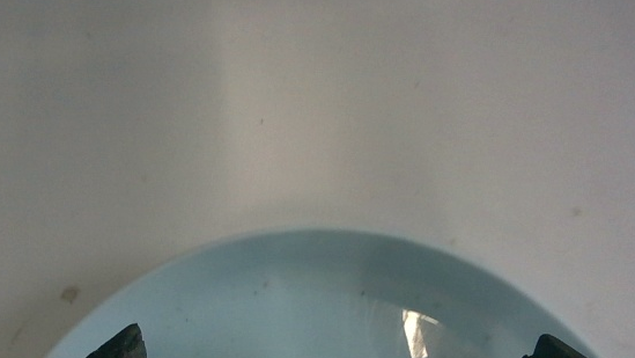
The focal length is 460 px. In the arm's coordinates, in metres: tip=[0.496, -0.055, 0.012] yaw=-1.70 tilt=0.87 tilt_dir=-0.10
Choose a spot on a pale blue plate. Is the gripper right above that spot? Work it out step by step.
Pale blue plate: pixel (296, 353)
Where the gripper would land: (327, 356)
Gap right in the image ≈ -0.009 m
Gap up in the image ≈ 0.001 m
Image right, in the arm's axes = (cos(yaw), sin(yaw)) = (cos(-1.70), sin(-1.70)) = (-0.129, -0.992)
Image up, in the arm's axes = (-sin(yaw), cos(yaw)) = (0.992, -0.129)
Move = gap right × image right + gap up × image up = -0.009 × (-0.129, -0.992) + 0.001 × (0.992, -0.129) = (0.002, 0.009) m
Goal = tip + move = (0.496, -0.055) + (0.002, 0.009) = (0.498, -0.046) m
Length of the move = √(0.002² + 0.009²) = 0.009 m
Lined up (within 0.02 m)? 0.009 < 0.02, so yes
